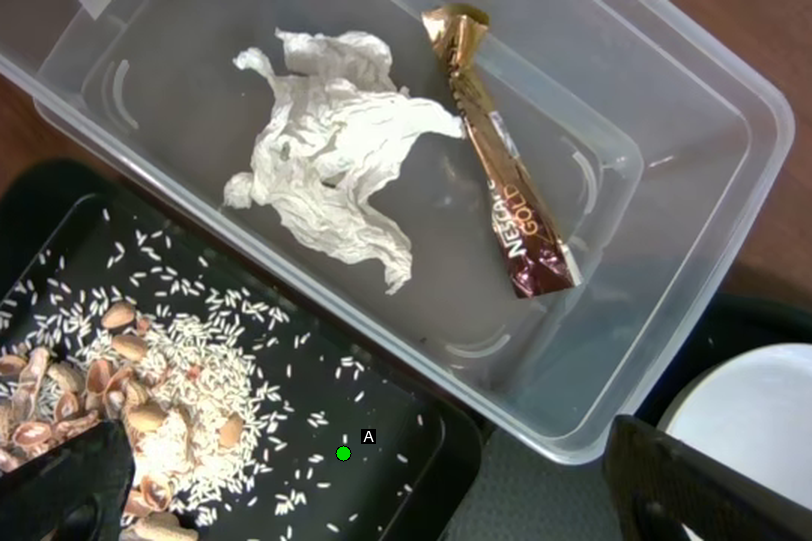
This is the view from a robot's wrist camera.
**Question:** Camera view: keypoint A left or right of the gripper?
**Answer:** left

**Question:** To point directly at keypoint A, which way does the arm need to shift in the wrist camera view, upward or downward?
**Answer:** down

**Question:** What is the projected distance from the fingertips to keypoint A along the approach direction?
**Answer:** 0.134 m

